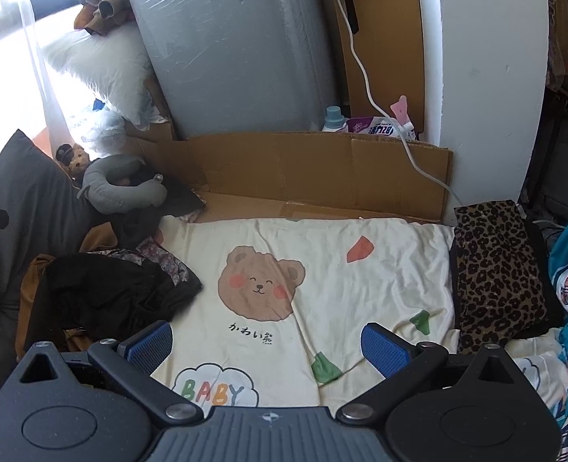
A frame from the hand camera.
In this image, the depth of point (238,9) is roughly 0.562 m.
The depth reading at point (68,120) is 0.802 m.
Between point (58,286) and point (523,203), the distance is 1.278 m.
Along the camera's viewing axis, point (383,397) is 0.061 m out.
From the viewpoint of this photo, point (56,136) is 0.756 m away.
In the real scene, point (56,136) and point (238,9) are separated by 0.706 m, point to point.
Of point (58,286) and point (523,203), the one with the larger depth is point (523,203).
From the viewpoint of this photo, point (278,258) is 0.718 m away.
